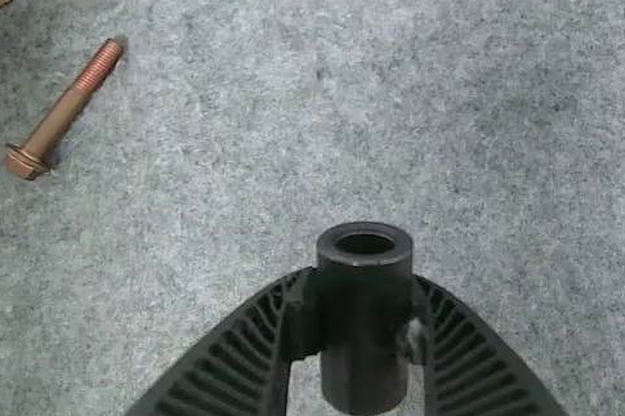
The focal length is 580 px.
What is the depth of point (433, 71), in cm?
26.5
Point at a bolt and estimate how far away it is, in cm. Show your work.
Position in the image: (61, 111)
Edge pixels: (13, 173), (120, 58)
Apparent size = √((120 - 13)² + (173 - 58)²) = 157 px
Real size ≈ 7.0 cm
Depth = focal length × real size / apparent size = 580 × 7.0 / 157 = 25.9 cm
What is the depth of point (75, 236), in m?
0.27
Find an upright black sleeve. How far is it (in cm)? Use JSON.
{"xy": [362, 329], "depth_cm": 12.2}
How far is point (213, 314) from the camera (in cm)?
26.0
